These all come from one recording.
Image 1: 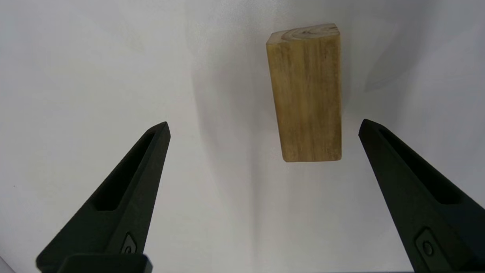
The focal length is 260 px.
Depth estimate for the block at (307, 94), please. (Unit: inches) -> 4in.
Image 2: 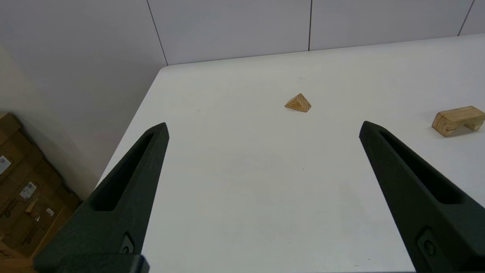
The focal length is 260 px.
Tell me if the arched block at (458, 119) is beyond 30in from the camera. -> No.
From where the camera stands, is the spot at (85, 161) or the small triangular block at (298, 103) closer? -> The small triangular block at (298, 103).
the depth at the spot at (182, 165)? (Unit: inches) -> 16in.
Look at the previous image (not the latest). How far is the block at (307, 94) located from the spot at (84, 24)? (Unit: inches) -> 5in.
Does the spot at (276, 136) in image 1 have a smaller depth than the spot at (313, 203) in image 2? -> Yes.
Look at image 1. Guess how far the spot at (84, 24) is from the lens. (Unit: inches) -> 6in.
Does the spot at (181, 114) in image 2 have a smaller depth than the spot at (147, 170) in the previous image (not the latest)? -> No.
